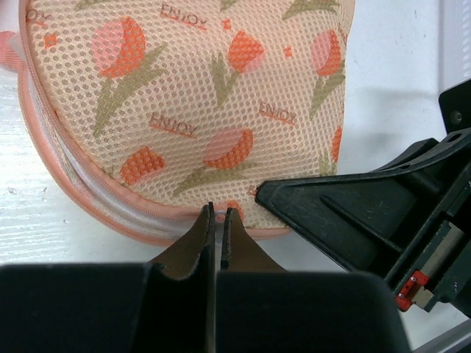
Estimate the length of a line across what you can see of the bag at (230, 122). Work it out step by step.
True size: about 17.2 cm
Edges: (26, 122), (342, 122)
Apparent size = 342 - 26 = 316 px
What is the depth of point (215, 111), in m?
0.146
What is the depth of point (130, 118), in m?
0.130
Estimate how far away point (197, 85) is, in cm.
13.9
